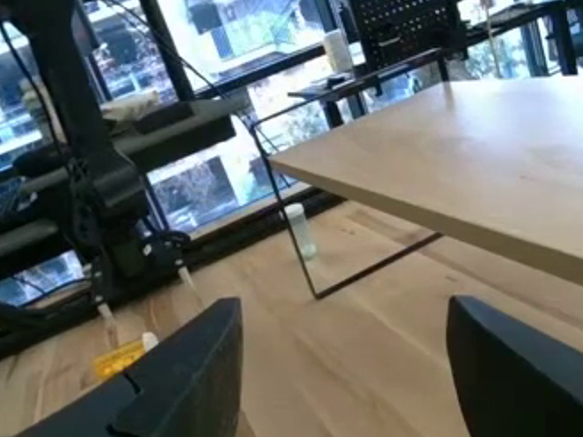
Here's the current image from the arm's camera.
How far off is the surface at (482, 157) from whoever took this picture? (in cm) Approximately 32 centimeters.
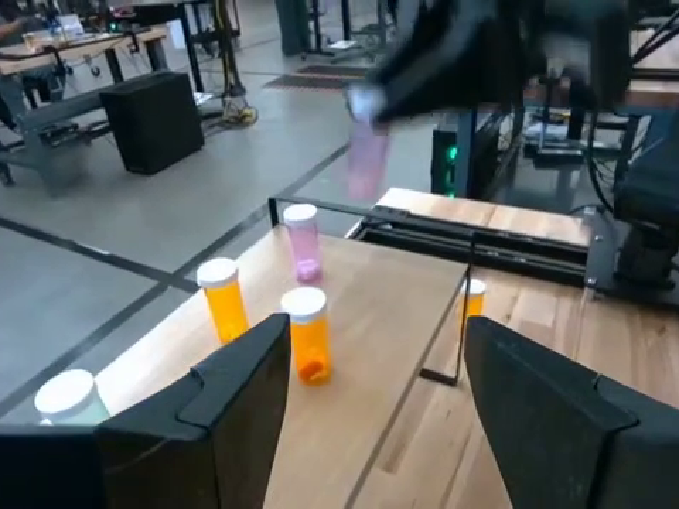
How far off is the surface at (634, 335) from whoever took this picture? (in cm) Approximately 50 centimeters.
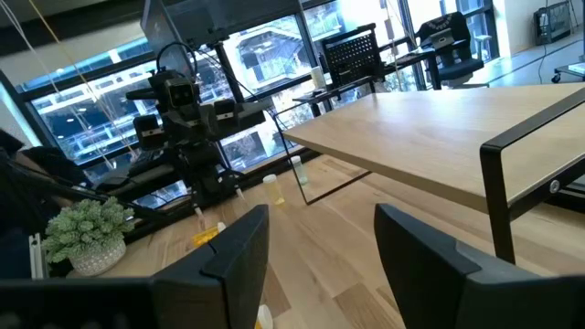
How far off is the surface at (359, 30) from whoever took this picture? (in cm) Approximately 234 centimeters.
